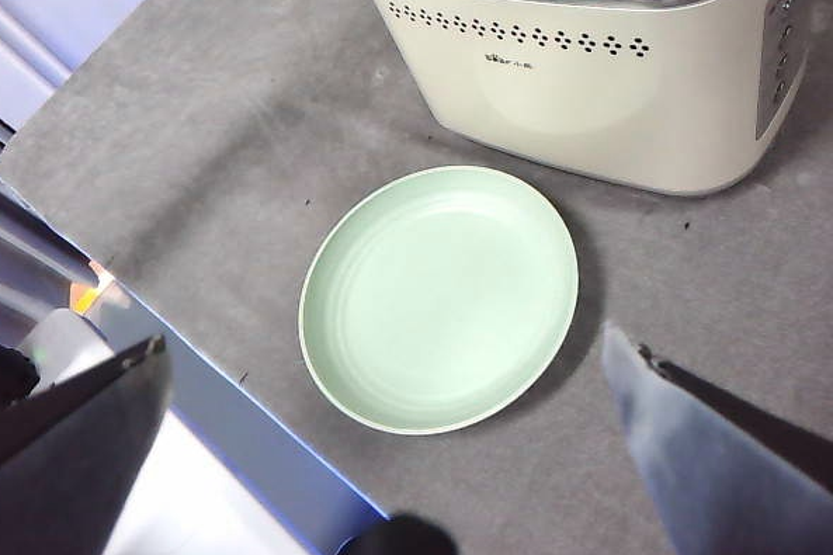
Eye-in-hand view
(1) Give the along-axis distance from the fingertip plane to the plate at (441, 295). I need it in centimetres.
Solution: 28.2
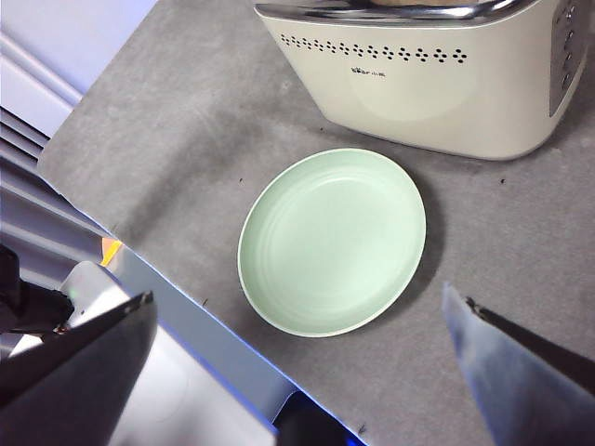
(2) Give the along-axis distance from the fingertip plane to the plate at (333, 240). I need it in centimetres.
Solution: 27.6
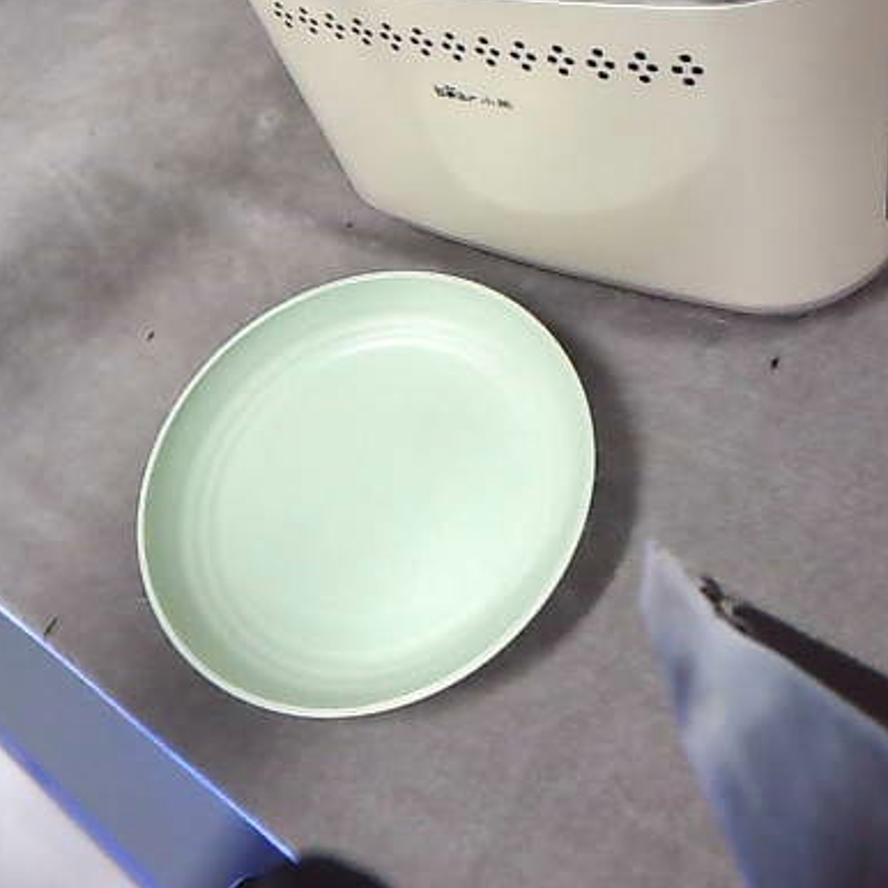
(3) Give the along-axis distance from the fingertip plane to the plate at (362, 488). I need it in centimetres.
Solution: 28.3
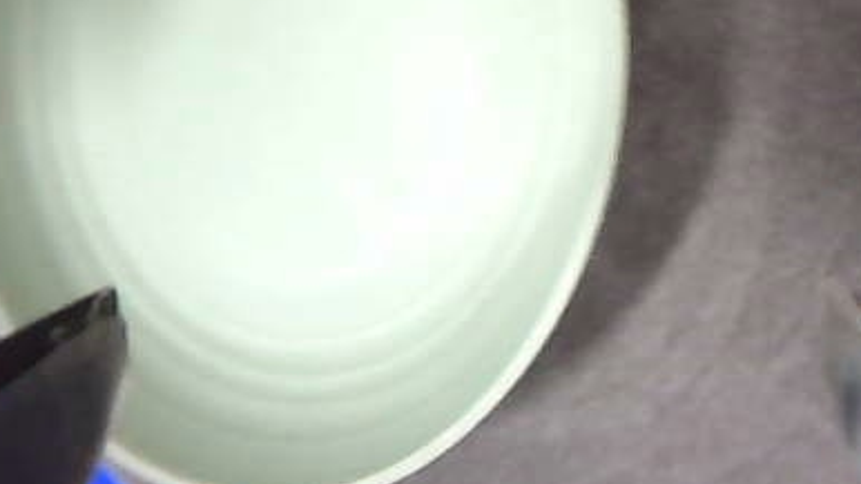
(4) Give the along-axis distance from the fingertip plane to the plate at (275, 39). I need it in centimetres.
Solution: 11.7
